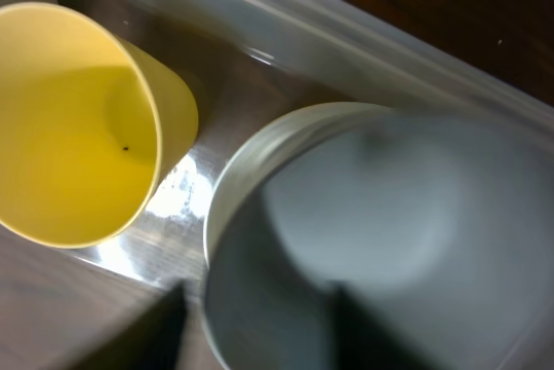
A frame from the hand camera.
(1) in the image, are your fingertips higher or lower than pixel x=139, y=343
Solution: Higher.
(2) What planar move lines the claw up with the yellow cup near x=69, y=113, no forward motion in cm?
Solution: 9.1 cm left, 3.5 cm up.
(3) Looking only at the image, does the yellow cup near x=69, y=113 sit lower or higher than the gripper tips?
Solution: Higher.
